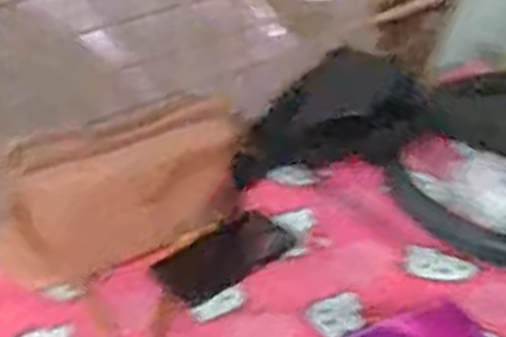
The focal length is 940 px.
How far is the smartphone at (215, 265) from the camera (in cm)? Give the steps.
Edges: (167, 291), (280, 225)
True span across the view ≈ 14.8 cm
Span in the image = √((280 - 167)² + (291 - 225)²) = 131 px
Distance = focal length · true span / span in the image = 940 · 14.8 / 131 = 106.2 cm
